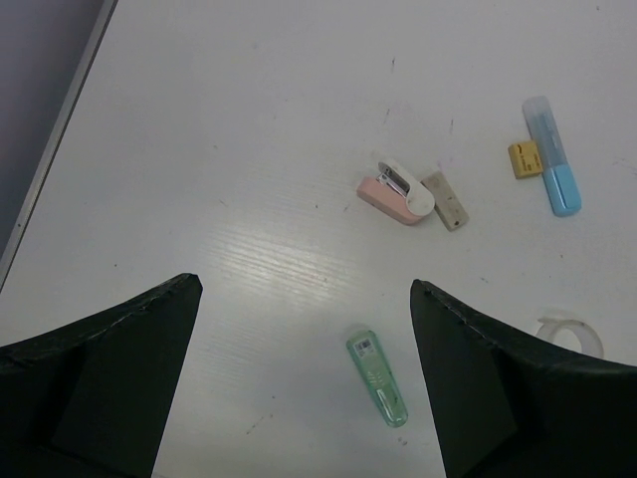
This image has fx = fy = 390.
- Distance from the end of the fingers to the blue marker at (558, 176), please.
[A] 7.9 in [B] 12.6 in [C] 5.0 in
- B
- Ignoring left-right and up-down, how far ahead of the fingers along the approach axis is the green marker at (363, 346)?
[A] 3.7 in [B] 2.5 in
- B
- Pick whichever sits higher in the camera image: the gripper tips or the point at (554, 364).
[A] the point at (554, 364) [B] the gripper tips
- B
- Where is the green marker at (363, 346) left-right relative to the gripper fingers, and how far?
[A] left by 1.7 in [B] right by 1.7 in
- B
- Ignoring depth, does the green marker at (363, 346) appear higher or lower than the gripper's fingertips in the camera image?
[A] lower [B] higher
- A
